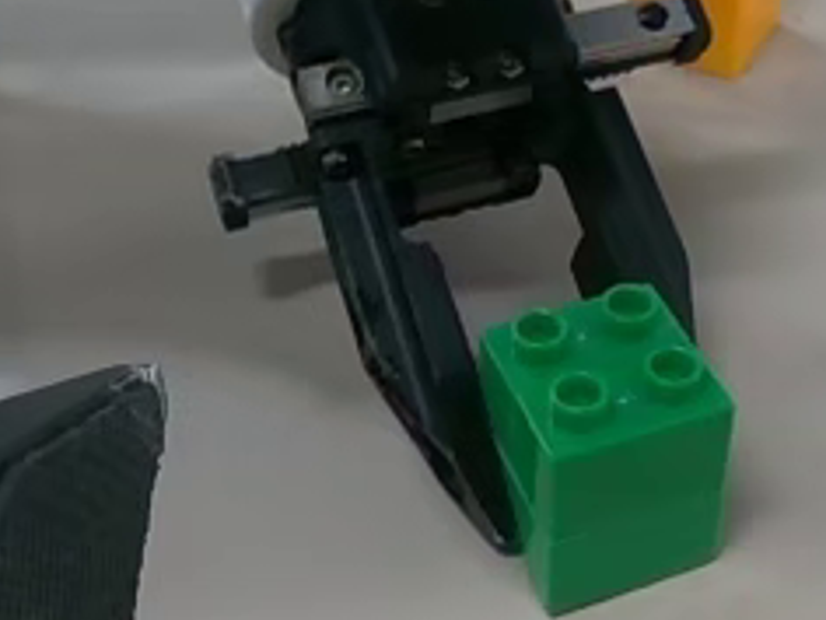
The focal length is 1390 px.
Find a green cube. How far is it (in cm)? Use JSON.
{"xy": [610, 415], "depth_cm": 19.9}
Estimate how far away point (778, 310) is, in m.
0.27
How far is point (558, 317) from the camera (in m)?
0.21
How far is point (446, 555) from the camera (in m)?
0.23
